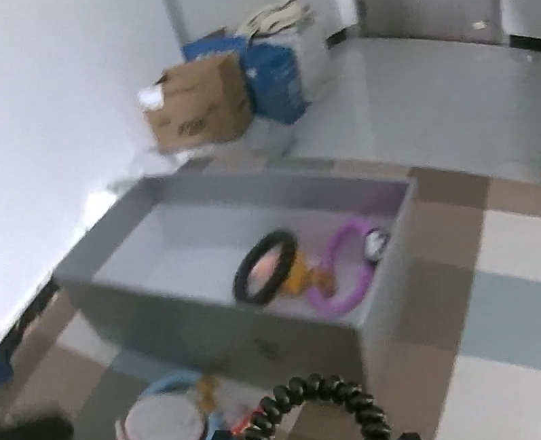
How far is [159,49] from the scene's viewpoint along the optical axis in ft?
4.171

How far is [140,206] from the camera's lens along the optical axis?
283 millimetres

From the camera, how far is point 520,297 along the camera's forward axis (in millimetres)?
198

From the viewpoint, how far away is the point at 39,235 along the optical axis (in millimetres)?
1011

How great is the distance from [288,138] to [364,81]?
660mm

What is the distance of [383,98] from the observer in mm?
1552

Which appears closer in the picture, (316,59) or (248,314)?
(248,314)

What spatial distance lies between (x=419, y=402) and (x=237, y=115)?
3.646 ft

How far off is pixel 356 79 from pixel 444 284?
1733 millimetres

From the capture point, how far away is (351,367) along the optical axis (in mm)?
150

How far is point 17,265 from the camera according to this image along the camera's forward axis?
958mm

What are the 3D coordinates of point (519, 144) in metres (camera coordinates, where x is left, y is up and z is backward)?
(-0.740, 0.278, -1.119)

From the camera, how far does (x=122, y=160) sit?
4.011 ft

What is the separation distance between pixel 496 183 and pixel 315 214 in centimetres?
15.3

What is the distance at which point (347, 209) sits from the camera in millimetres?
228

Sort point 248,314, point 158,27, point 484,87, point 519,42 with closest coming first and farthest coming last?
1. point 248,314
2. point 158,27
3. point 484,87
4. point 519,42

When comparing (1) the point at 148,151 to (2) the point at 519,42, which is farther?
(2) the point at 519,42

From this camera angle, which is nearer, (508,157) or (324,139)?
(508,157)

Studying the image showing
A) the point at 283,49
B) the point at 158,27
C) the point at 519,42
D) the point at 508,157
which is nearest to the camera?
the point at 508,157

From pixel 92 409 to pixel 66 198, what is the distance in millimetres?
995

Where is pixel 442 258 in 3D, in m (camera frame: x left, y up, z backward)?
(-0.103, -0.020, -0.237)

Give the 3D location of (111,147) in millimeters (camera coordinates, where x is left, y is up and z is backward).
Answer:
(468, 237, -1179)

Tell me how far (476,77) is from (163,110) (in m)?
1.296
